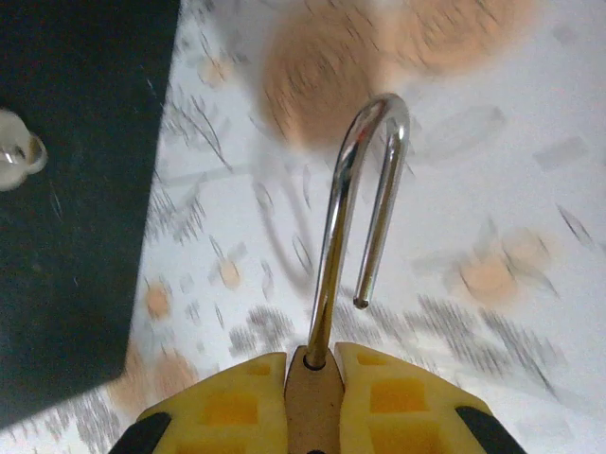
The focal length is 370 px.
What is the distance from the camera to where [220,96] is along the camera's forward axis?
5.39 inches

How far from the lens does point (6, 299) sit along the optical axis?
127mm

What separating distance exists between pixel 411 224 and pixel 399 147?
22 millimetres

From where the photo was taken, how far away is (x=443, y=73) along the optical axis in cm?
9.5

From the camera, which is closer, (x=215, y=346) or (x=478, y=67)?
(x=478, y=67)

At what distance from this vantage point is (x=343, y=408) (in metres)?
0.065

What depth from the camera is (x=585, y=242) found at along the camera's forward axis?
0.268ft

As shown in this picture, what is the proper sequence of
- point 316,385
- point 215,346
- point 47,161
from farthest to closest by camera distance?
point 215,346 > point 47,161 > point 316,385

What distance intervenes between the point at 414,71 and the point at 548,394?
8.8 cm

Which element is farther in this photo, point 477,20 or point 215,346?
point 215,346

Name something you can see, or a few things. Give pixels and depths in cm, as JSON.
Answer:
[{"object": "dark box", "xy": [66, 189], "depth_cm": 13.3}, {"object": "flowered tablecloth", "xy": [511, 142], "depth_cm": 8.8}]

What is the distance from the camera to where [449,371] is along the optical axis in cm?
10.0

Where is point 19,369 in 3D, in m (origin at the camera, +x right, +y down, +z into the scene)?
(-0.110, 0.055, 0.140)

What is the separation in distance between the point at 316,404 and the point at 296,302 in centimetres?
5.2

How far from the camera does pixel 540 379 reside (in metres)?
0.088

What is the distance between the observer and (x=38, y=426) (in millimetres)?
249

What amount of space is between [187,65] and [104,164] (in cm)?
5.0

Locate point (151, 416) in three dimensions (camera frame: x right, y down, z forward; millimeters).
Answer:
(-26, 32, 62)
